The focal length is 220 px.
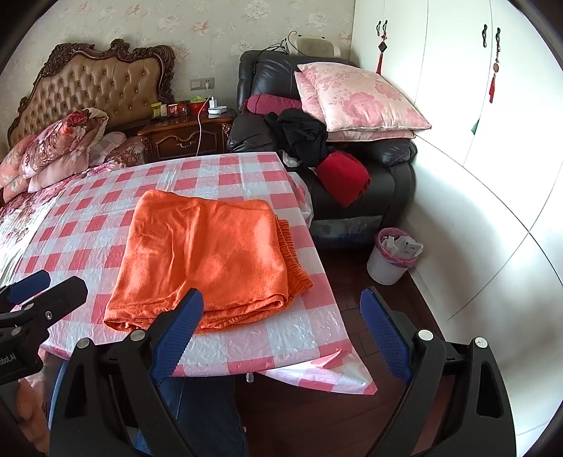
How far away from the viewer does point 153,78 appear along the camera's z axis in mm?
1012

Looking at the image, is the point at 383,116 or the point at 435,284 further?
the point at 435,284

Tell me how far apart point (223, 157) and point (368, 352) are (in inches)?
37.36

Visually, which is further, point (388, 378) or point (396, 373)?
point (388, 378)

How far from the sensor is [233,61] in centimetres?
115.3

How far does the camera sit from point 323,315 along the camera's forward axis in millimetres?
283

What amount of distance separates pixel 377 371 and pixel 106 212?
1105 mm

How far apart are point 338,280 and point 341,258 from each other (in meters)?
0.15

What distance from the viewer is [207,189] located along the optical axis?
484 mm

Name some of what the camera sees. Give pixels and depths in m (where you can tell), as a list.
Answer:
- black leather armchair (369, 168)
- small bin (394, 256): 0.909 m

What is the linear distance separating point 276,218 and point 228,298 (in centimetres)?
15.9

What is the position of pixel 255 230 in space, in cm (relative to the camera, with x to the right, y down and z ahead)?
(-4.5, -0.6, 34.3)

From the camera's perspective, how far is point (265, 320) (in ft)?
0.90

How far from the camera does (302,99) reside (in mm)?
981

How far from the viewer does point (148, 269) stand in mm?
280

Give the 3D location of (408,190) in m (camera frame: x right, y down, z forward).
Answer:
(0.621, -0.216, 0.939)

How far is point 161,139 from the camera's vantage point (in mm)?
1029

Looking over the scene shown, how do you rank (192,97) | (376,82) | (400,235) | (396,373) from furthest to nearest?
(192,97) → (400,235) → (376,82) → (396,373)
